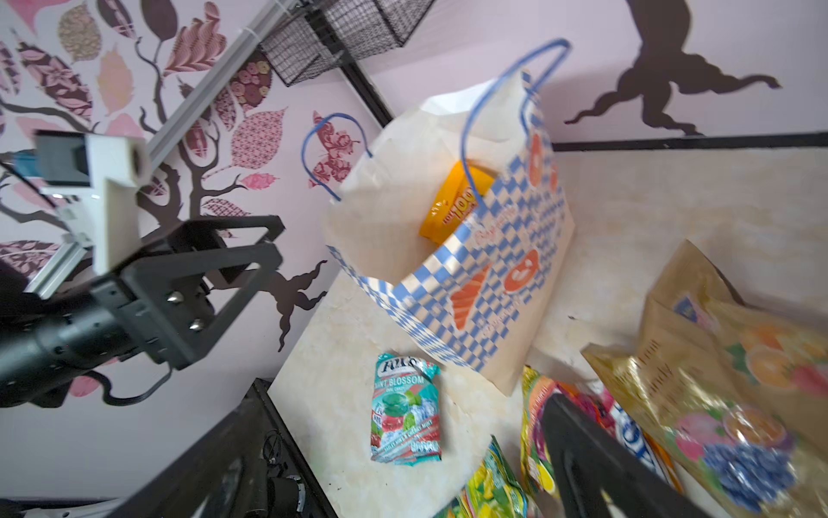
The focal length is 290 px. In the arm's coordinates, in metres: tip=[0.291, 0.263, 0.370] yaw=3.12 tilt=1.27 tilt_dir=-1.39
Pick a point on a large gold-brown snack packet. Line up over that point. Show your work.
Large gold-brown snack packet: pixel (720, 383)
Where the gripper would land: (579, 494)
Offset right in the picture ≈ 0.145 m
Offset up in the picture ≈ 0.056 m
Picture right, in the arm's axes = (cos(yaw), sin(yaw)) = (cos(3.12), sin(3.12)) = (-1.000, 0.022)
Picture up, in the arm's axes = (-sin(yaw), cos(yaw)) = (-0.022, -1.000)
Move = offset right × picture right + offset up × picture up = 0.145 × (-1.000, 0.022) + 0.056 × (-0.022, -1.000) = (-0.146, -0.053) m
Goal = tip + move = (0.291, 0.263) + (-0.146, -0.053) = (0.145, 0.210) m
Length of the move = √((-0.146)² + (-0.053)²) = 0.155 m
Lined up before moving (within 0.02 m)? 0.155 ≥ 0.02, so no
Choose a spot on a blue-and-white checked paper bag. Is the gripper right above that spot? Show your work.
Blue-and-white checked paper bag: pixel (507, 245)
Where the gripper would land: (579, 494)
Offset right in the picture ≈ 0.034 m (measured parallel to the ground, though from here the point appears left of the landing spot)
Offset up in the picture ≈ 0.155 m
Picture right, in the arm's axes = (cos(yaw), sin(yaw)) = (cos(3.12), sin(3.12)) = (-1.000, 0.022)
Picture up, in the arm's axes = (-sin(yaw), cos(yaw)) = (-0.022, -1.000)
Move = offset right × picture right + offset up × picture up = 0.034 × (-1.000, 0.022) + 0.155 × (-0.022, -1.000) = (-0.037, -0.154) m
Goal = tip + move = (0.291, 0.263) + (-0.037, -0.154) = (0.254, 0.109) m
Length of the move = √((-0.037)² + (-0.154)²) = 0.158 m
Lined up (within 0.02 m)? 0.158 ≥ 0.02, so no
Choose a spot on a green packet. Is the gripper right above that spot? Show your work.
Green packet: pixel (493, 497)
Where the gripper would land: (579, 494)
Offset right in the picture ≈ -0.079 m
Offset up in the picture ≈ -0.002 m
Picture right, in the arm's axes = (cos(yaw), sin(yaw)) = (cos(3.12), sin(3.12)) = (-1.000, 0.022)
Picture up, in the arm's axes = (-sin(yaw), cos(yaw)) = (-0.022, -1.000)
Move = offset right × picture right + offset up × picture up = -0.079 × (-1.000, 0.022) + (-0.002) × (-0.022, -1.000) = (0.079, 0.000) m
Goal = tip + move = (0.291, 0.263) + (0.079, 0.000) = (0.370, 0.263) m
Length of the move = √(0.079² + 0.000²) = 0.079 m
Lined up (within 0.02 m)? 0.079 ≥ 0.02, so no
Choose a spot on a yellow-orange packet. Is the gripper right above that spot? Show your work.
Yellow-orange packet: pixel (455, 202)
Where the gripper would land: (579, 494)
Offset right in the picture ≈ -0.027 m
Offset up in the picture ≈ 0.325 m
Picture right, in the arm's axes = (cos(yaw), sin(yaw)) = (cos(3.12), sin(3.12)) = (-1.000, 0.022)
Picture up, in the arm's axes = (-sin(yaw), cos(yaw)) = (-0.022, -1.000)
Move = offset right × picture right + offset up × picture up = -0.027 × (-1.000, 0.022) + 0.325 × (-0.022, -1.000) = (0.020, -0.326) m
Goal = tip + move = (0.291, 0.263) + (0.020, -0.326) = (0.311, -0.063) m
Length of the move = √(0.020² + (-0.326)²) = 0.327 m
Lined up (within 0.02 m)? 0.327 ≥ 0.02, so no
